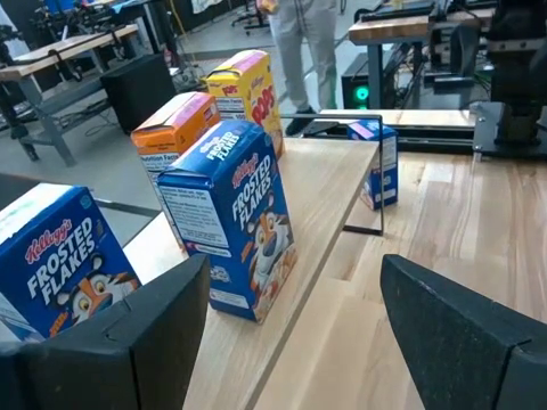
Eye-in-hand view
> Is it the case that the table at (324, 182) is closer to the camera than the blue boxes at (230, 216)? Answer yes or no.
No.
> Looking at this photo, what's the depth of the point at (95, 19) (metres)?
3.460 metres.
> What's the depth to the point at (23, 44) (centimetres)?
343.2 centimetres.
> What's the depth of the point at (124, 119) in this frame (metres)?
3.301 metres.
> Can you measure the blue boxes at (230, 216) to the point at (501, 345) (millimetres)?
167 millimetres.
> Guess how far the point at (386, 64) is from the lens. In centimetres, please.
195.3 centimetres.
